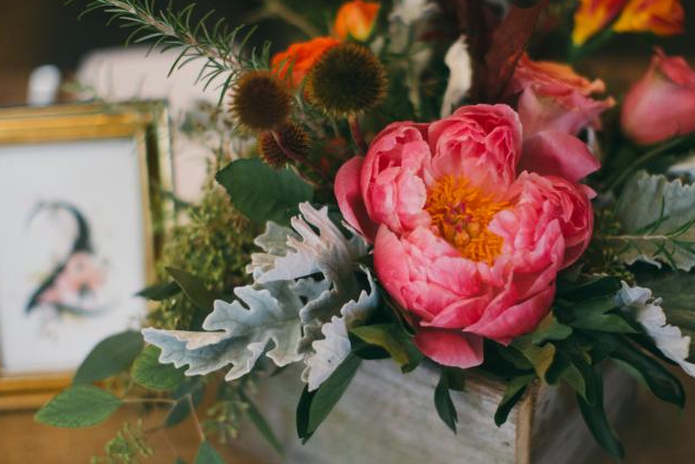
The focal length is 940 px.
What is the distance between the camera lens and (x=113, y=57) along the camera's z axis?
122cm

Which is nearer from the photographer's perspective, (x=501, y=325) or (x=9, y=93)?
(x=501, y=325)

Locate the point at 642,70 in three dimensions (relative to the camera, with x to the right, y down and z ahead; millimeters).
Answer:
(395, -215, 1259)

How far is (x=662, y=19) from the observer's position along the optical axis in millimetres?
720

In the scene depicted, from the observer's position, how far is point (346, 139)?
2.28ft

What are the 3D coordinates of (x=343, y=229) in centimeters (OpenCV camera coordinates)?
(0, 0, 63)

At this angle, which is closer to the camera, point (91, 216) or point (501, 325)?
point (501, 325)

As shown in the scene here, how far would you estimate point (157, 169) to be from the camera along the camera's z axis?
0.83 meters

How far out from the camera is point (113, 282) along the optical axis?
33.9 inches

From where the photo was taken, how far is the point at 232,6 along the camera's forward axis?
255 centimetres

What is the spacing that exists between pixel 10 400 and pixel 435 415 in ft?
1.34

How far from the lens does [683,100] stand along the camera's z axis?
27.0 inches

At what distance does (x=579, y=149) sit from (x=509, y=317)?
0.13 m

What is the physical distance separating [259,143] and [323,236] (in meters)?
0.08

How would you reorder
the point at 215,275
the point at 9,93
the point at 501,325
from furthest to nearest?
the point at 9,93
the point at 215,275
the point at 501,325

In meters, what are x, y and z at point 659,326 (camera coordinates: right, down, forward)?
(0.19, 0.06, 0.57)

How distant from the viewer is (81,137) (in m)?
0.83

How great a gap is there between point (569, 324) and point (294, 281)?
18 centimetres

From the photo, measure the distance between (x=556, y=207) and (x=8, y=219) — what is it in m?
0.51

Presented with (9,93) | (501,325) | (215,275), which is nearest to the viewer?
(501,325)

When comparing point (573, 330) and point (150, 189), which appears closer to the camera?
point (573, 330)

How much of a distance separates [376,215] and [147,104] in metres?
0.31

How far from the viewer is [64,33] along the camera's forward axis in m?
2.49
